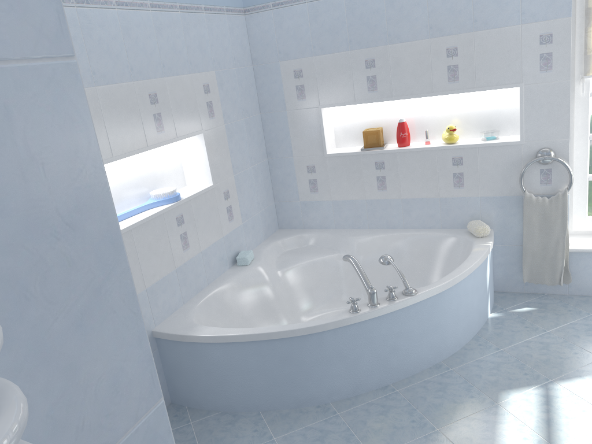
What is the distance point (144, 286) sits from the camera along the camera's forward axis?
2581mm

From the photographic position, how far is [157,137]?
2.68 m

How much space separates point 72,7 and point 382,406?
7.54ft

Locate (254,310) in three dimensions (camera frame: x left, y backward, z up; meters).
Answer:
(0.26, -3.17, -0.55)

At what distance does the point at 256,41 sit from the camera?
11.6ft

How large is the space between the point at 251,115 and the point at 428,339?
1.91 meters

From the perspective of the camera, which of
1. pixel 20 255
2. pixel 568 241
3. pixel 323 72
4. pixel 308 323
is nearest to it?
pixel 20 255

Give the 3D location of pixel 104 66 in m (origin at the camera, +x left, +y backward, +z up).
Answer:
(0.88, -2.35, 0.72)

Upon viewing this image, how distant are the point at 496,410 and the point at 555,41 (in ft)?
6.55

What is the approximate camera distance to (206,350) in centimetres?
254

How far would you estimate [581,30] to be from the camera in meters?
2.94

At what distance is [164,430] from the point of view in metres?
0.52

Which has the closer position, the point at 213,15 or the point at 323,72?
the point at 213,15

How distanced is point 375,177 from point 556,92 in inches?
47.0

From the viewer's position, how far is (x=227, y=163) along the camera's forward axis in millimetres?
3295

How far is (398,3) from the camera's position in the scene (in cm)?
310

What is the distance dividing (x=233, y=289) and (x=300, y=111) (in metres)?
1.33

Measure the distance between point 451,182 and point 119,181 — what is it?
6.67 feet

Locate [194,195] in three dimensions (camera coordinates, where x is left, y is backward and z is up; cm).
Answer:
(59, -296, 16)

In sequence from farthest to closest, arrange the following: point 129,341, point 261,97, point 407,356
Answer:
point 261,97 → point 407,356 → point 129,341

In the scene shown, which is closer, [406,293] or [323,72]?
[406,293]

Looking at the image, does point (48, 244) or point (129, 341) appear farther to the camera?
point (129, 341)

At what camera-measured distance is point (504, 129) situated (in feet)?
10.7
